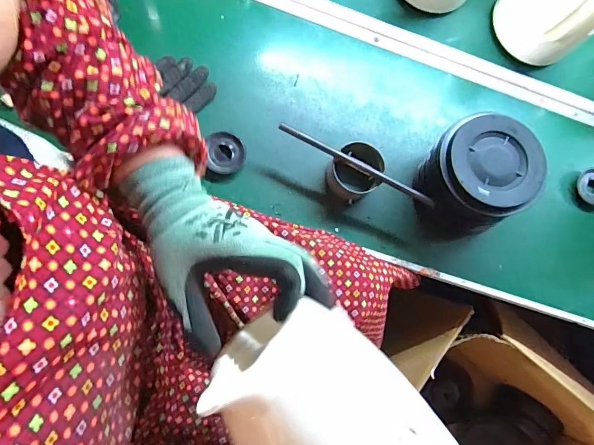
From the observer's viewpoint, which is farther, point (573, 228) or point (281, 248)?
point (573, 228)

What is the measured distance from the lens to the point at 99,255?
0.848ft

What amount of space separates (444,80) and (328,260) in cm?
39.8

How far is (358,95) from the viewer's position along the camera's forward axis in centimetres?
60.8

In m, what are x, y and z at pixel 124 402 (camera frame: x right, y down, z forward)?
(-0.136, 0.142, 0.300)

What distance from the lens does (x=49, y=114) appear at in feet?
0.946

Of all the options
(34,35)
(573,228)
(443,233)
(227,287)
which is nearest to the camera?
(34,35)

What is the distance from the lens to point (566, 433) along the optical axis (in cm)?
80.6

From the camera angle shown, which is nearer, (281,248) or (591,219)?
(281,248)

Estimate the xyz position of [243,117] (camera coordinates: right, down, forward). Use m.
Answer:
(-0.081, -0.158, 0.574)

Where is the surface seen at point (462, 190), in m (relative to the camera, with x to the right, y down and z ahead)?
(0.213, -0.041, 0.490)

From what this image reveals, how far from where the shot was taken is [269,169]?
0.573m

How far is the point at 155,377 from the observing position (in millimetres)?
379

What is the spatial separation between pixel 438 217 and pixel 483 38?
0.360 metres

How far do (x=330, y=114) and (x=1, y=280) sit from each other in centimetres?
48.8

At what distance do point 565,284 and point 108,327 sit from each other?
2.176 feet

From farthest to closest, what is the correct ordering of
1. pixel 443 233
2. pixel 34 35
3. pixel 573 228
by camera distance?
pixel 573 228 → pixel 443 233 → pixel 34 35

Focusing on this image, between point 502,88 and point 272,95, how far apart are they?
397mm

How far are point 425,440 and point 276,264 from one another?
184 mm

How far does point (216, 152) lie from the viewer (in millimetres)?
553

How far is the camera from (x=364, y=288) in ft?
1.505

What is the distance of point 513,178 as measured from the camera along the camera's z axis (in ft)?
1.607

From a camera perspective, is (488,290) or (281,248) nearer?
(281,248)
